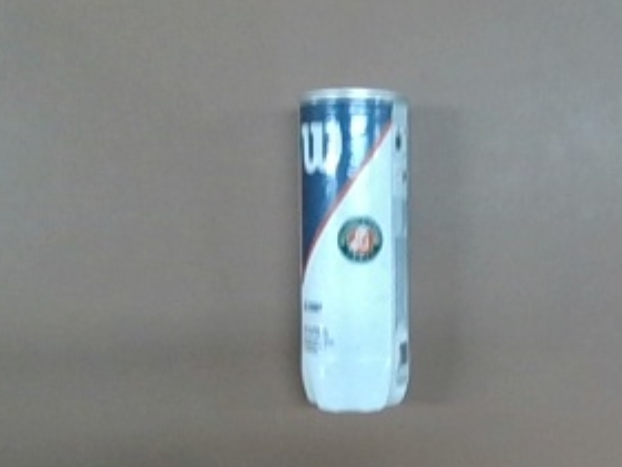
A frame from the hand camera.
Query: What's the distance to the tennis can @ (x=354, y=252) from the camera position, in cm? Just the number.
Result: 55.5
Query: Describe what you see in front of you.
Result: I see a single blue and white cylindrical can with a thin red diagonal stripe and a round green and orange logo. It appears against a plain brownish-grey surface, with nothing else around it.
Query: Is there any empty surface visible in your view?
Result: Yes, there is.
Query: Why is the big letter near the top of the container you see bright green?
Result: The big letter near the top is actually white, not green.
